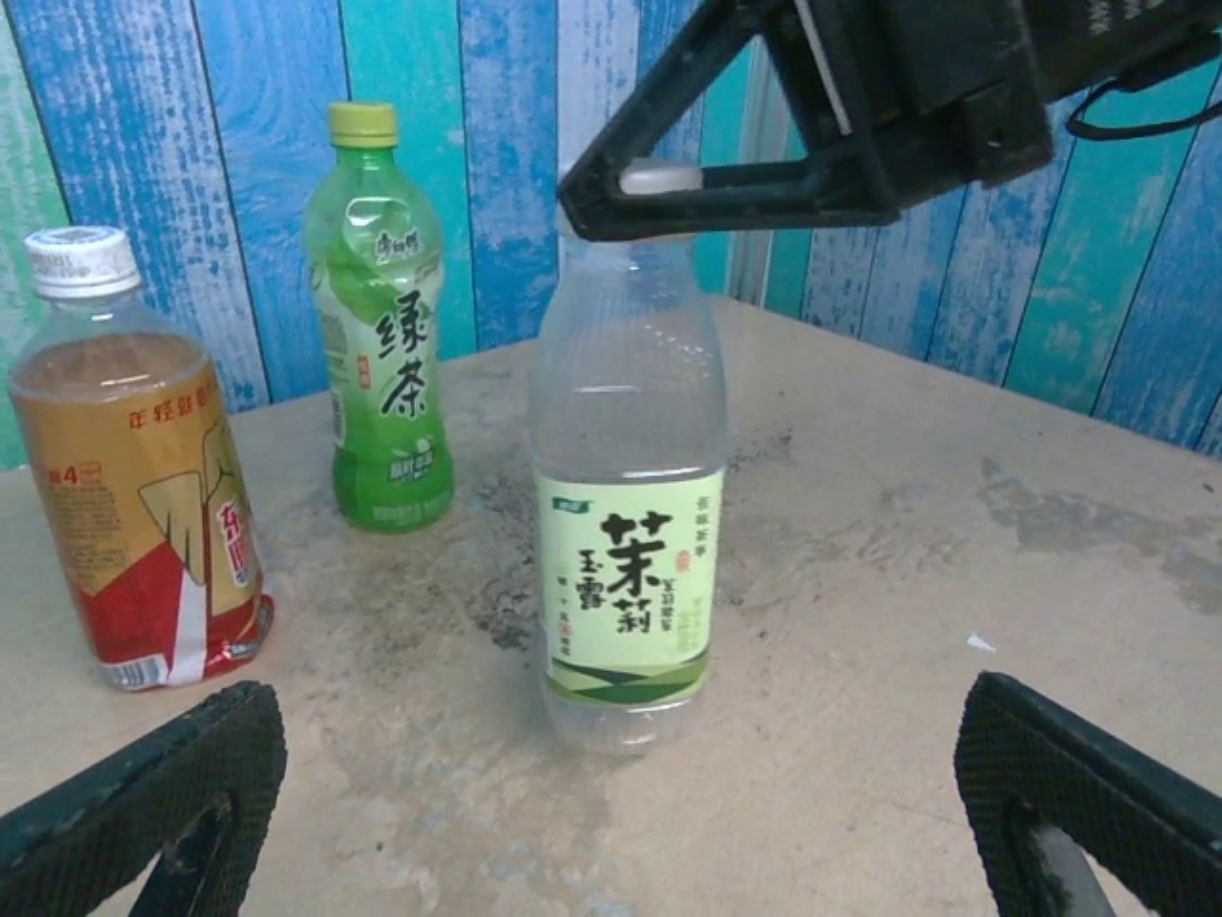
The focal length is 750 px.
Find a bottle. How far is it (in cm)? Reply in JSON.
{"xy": [371, 224], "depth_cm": 34.3}
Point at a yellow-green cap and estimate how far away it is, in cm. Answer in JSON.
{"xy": [363, 125], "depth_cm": 33.5}
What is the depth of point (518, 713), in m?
0.314
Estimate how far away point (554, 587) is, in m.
0.241
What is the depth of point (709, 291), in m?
0.884
